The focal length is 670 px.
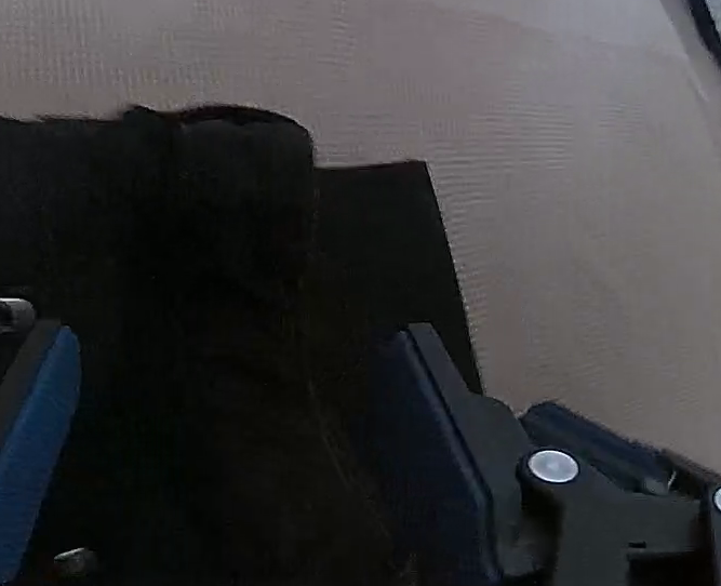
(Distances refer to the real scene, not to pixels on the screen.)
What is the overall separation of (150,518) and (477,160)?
0.753 feet

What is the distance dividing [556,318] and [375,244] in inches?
4.54

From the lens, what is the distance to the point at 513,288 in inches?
12.26

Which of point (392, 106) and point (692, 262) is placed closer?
point (392, 106)

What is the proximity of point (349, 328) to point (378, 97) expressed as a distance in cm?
11.4

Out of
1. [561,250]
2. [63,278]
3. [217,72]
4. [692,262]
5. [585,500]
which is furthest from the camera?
[692,262]

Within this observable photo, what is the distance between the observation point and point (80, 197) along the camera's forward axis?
0.516 ft

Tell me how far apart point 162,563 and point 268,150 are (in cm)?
11.4

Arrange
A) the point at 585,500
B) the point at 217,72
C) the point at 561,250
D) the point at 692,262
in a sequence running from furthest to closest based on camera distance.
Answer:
the point at 692,262 > the point at 561,250 > the point at 217,72 > the point at 585,500

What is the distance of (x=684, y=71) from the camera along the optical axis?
0.540m

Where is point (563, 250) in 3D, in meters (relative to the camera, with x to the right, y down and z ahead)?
(0.109, -0.019, 0.344)

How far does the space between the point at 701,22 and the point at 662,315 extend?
52.8 cm

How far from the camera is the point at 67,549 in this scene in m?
0.153

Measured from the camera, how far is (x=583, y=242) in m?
0.358

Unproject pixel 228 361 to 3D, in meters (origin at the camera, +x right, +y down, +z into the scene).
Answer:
(-0.035, 0.019, 0.176)

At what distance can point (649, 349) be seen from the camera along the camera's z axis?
37.2 cm

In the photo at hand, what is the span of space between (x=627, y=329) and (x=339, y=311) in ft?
0.657

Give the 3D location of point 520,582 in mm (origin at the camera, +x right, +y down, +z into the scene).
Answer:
(20, 35, 74)

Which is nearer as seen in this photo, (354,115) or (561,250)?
(354,115)

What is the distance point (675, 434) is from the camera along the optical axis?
1.216ft

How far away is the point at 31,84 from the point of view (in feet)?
0.652

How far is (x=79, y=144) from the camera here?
15.6 centimetres

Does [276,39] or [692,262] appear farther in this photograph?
[692,262]
